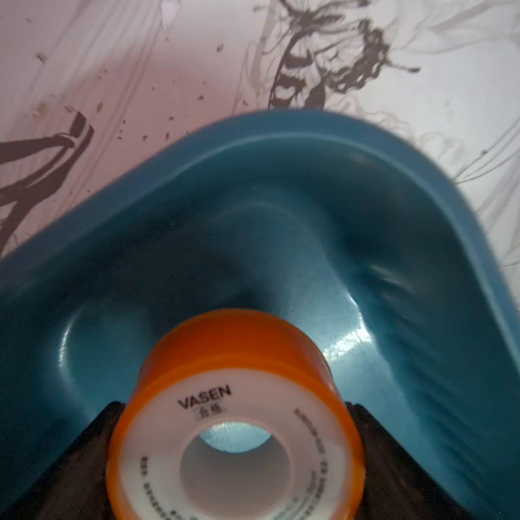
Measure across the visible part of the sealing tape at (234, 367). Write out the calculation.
Physical size ≈ 5.5 cm
Edge pixels: (121, 415), (349, 415)
Apparent size = 349 - 121 = 228 px
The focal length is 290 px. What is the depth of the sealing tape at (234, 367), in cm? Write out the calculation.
Depth = focal length × physical size / apparent size = 290 × 5.5 / 228 = 7.0 cm
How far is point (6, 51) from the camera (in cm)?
10.9
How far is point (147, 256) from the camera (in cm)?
12.3
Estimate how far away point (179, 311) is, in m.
0.127
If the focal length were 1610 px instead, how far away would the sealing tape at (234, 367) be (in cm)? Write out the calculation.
Depth = focal length × physical size / apparent size = 1610 × 5.5 / 228 = 38.8 cm
